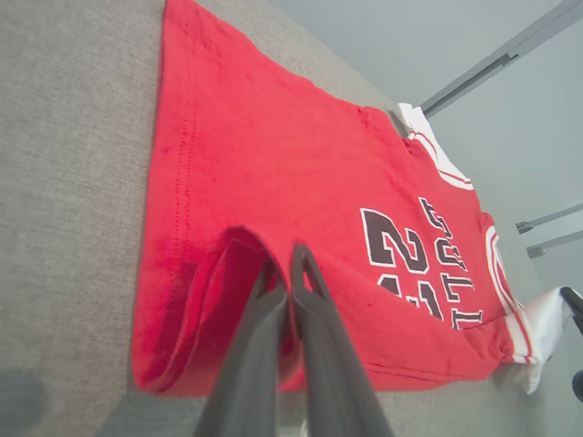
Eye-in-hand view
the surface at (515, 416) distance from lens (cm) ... 28.4
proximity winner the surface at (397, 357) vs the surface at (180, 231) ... surface at (180, 231)
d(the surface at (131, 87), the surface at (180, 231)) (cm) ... 7.8
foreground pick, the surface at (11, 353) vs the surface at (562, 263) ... surface at (11, 353)
